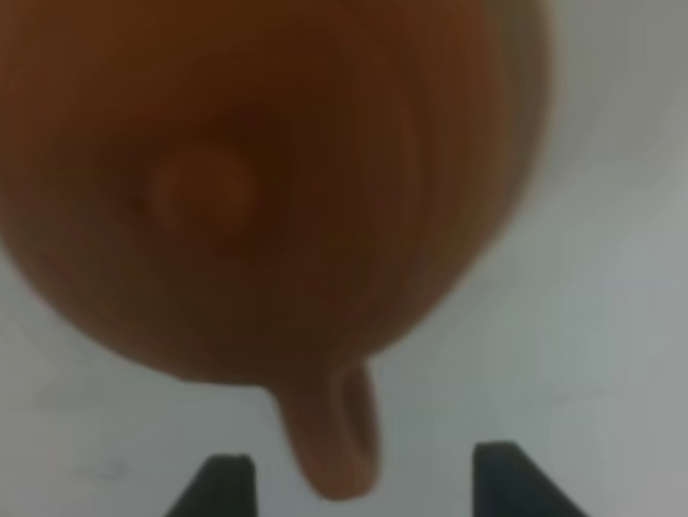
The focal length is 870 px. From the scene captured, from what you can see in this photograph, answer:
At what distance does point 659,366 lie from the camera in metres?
0.198

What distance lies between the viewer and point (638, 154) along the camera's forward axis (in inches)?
7.14

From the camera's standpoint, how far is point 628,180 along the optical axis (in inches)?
7.22

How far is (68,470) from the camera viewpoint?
0.733ft

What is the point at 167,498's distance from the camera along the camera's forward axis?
0.224 m

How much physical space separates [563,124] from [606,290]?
0.126 feet

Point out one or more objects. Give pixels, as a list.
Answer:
- loop handle (334, 434)

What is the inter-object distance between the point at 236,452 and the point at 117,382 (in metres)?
0.034

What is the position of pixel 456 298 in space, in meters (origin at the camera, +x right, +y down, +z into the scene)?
(0.025, 0.009, 0.197)

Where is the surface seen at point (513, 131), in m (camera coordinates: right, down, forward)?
(0.035, -0.026, 0.182)

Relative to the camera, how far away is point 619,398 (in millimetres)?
202

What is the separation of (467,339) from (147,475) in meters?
0.089

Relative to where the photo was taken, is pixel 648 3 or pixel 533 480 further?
pixel 648 3

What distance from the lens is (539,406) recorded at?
0.204 metres

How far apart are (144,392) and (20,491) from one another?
0.047 m

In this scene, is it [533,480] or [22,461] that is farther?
[22,461]

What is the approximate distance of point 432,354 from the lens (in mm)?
202
